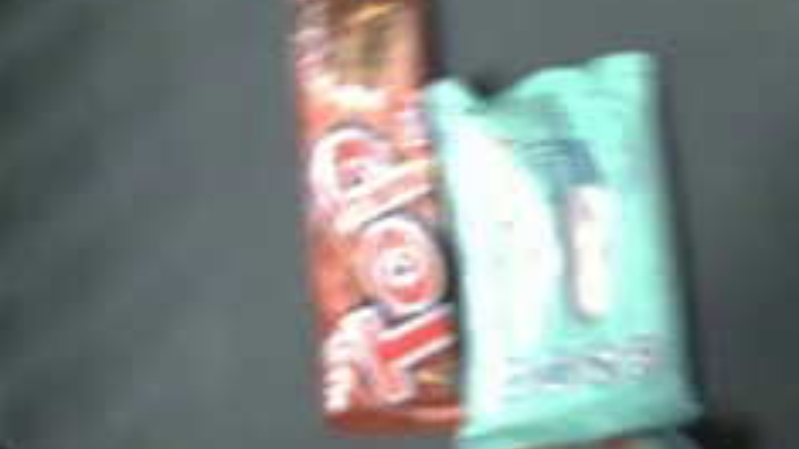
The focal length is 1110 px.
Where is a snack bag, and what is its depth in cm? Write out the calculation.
Pixel: (372, 215)
Edge pixels: (304, 179), (436, 170)
Size in the image = √((436 - 304)² + (179 - 170)²) = 132 px
Real size ≈ 4.4 cm
Depth = focal length · real size / size in the image = 1110 · 4.4 / 132 = 37.0 cm
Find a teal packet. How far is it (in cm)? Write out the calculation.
Pixel: (549, 147)
Edge pixels: (534, 76), (580, 440)
Size in the image = √((580 - 534)² + (440 - 76)²) = 367 px
Real size ≈ 12.6 cm
Depth = focal length · real size / size in the image = 1110 · 12.6 / 367 = 38.1 cm
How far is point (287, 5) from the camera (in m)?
0.380
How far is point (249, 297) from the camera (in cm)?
37.0
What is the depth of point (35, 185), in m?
0.365
